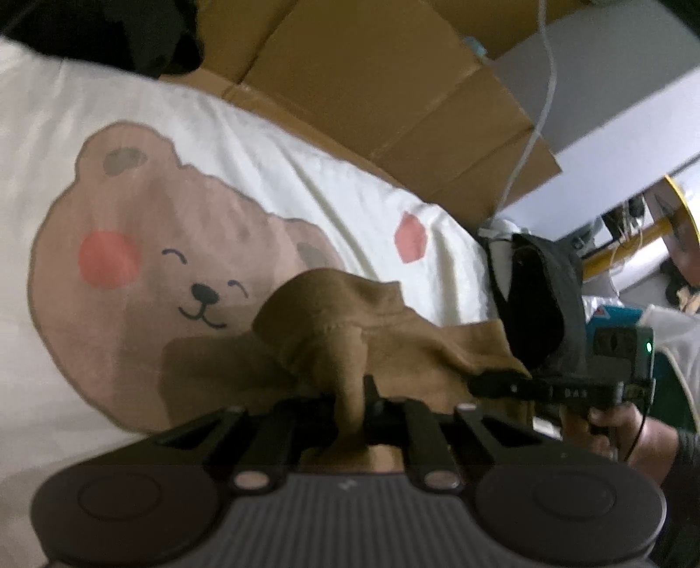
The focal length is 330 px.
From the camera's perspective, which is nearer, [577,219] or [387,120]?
[387,120]

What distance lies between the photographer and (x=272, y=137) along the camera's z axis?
0.24m

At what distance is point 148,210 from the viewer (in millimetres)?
141

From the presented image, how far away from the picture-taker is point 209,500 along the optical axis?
1.96 inches

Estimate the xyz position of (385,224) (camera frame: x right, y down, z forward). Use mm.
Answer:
(36, -77, 312)

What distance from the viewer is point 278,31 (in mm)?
242

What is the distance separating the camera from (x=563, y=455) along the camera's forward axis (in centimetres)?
5.8

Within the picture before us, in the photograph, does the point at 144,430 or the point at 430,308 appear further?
the point at 430,308

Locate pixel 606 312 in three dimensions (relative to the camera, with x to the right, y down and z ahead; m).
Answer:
(0.559, 0.023, 0.532)

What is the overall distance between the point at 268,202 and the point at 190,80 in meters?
0.20

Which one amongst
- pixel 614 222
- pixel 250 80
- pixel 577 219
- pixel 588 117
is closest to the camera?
pixel 250 80

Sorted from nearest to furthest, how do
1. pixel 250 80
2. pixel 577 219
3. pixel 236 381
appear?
pixel 236 381
pixel 250 80
pixel 577 219

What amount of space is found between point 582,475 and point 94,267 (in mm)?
189

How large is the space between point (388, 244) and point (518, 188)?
0.29 metres

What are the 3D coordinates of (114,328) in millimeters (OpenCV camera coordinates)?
(-101, 11, 109)

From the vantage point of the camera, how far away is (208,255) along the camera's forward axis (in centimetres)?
15.9

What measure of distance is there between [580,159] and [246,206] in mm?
506

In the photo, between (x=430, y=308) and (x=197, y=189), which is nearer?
(x=197, y=189)

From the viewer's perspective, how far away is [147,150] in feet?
0.50

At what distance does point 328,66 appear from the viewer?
283 mm

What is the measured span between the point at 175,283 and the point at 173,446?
92mm

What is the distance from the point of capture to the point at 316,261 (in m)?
0.22

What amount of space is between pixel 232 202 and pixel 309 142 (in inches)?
7.47
